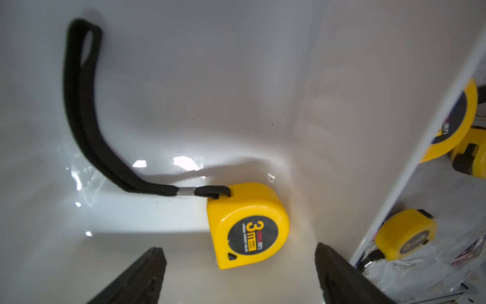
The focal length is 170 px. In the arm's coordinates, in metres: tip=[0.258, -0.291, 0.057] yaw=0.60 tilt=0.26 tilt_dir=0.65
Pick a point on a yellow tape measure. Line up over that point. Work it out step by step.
Yellow tape measure: pixel (247, 217)
Going straight down, the gripper lands at: (234, 232)
Offset right in the image ~ 0.008 m
Offset up in the image ~ 0.010 m
Image right, in the arm's axes = (cos(yaw), sin(yaw)) = (cos(0.60), sin(0.60)) = (0.825, 0.565)
Image up, in the arm's axes = (-sin(yaw), cos(yaw)) = (-0.565, 0.825)
Move = offset right * image right + offset up * image up = 0.008 * (0.825, 0.565) + 0.010 * (-0.565, 0.825) = (0.001, 0.013) m
New position = tip + move = (0.258, -0.291) + (0.001, 0.013) = (0.259, -0.278) m
Distance to move = sqrt(0.001**2 + 0.013**2) = 0.013 m
Lined up before the move (within 0.02 m)? 0.013 < 0.02, so yes
